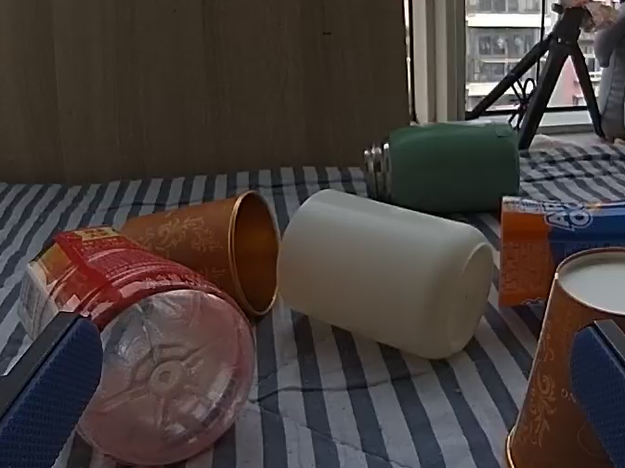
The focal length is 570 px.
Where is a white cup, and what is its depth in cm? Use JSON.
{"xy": [382, 273], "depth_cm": 26.7}
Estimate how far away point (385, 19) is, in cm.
59.2
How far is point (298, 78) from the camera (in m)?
0.591
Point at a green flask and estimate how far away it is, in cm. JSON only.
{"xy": [447, 166], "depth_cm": 44.8}
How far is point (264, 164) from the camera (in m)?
0.601
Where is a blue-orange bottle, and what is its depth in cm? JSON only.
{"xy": [605, 231], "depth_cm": 28.7}
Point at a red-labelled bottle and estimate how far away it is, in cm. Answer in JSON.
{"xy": [149, 352], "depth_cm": 19.4}
